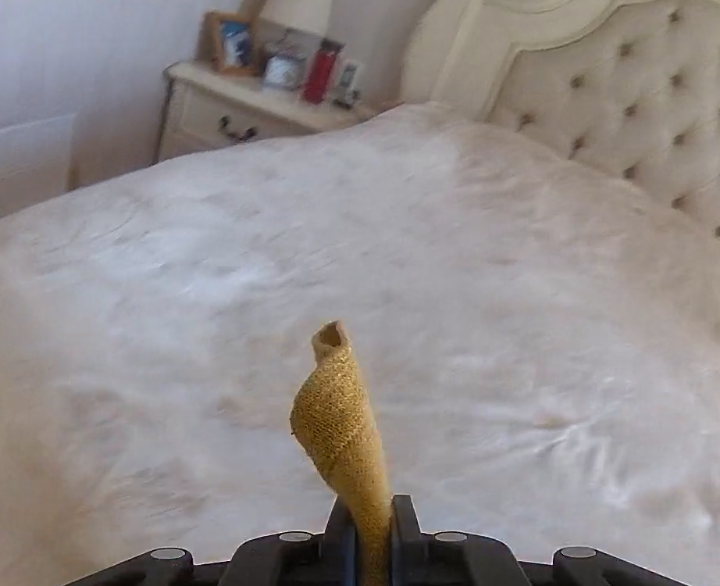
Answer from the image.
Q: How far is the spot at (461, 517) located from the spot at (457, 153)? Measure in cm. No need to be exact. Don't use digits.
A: Ninety-seven centimetres.
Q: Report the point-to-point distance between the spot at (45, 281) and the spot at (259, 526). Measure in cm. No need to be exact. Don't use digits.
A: Twenty-four centimetres.
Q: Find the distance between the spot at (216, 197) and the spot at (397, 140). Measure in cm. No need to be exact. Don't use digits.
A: Fifty-eight centimetres.
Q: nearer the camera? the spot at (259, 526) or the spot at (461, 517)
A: The spot at (259, 526).
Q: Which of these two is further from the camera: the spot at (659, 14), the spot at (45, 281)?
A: The spot at (659, 14).
